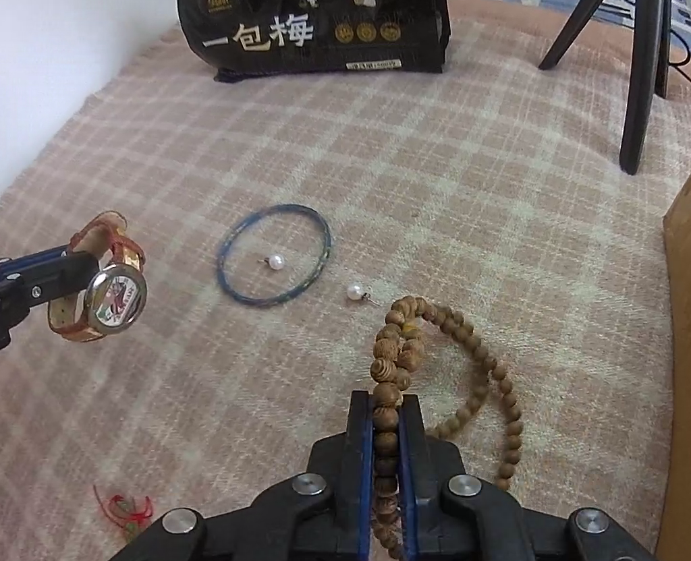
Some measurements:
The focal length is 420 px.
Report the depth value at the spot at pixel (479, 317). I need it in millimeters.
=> 191 millimeters.
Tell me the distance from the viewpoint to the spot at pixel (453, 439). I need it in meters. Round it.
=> 0.16 meters.
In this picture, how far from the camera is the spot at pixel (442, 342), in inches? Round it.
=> 7 inches.
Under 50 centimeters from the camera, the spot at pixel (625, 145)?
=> Yes.
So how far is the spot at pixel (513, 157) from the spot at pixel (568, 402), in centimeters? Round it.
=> 16 centimeters.
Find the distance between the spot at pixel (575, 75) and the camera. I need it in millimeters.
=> 286 millimeters.
